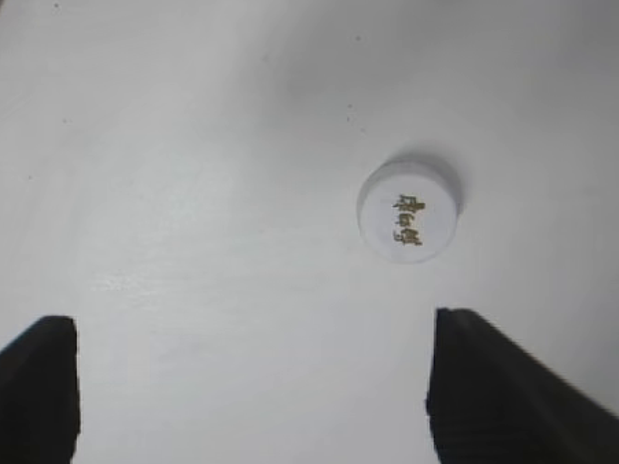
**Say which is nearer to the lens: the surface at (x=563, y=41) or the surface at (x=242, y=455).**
surface at (x=563, y=41)

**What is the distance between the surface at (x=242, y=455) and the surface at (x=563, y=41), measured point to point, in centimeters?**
17.5

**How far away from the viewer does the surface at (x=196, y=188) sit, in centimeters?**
21.9

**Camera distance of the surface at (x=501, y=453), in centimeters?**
9.5

